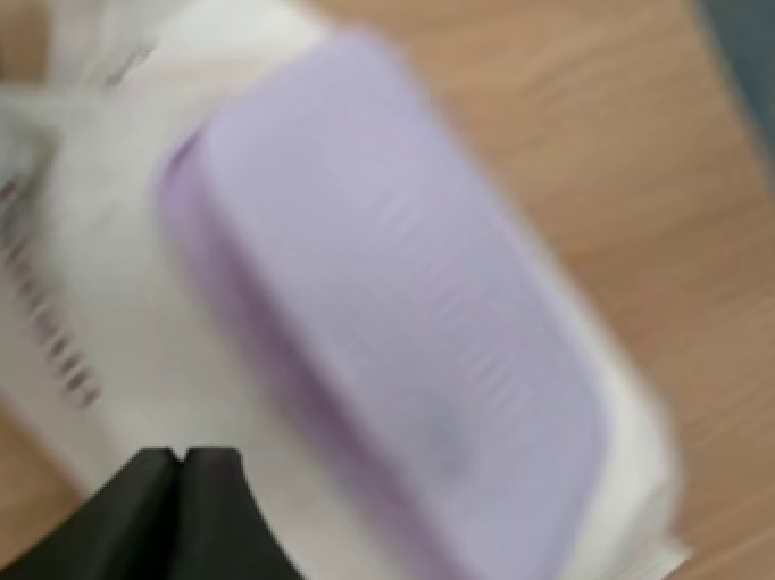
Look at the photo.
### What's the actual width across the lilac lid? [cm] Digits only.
6.5

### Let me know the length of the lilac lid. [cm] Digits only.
11.8

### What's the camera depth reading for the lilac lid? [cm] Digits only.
18.0

